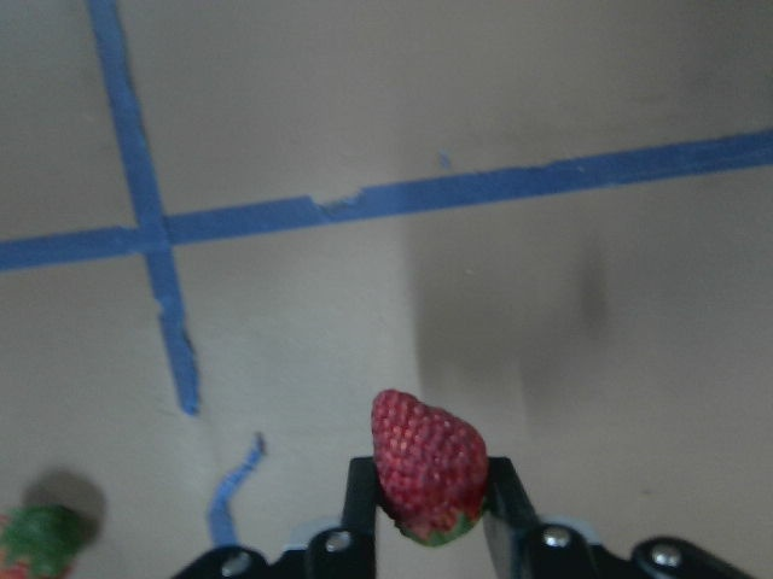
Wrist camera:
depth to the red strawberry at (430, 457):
13.6cm
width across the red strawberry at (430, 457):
2.8cm
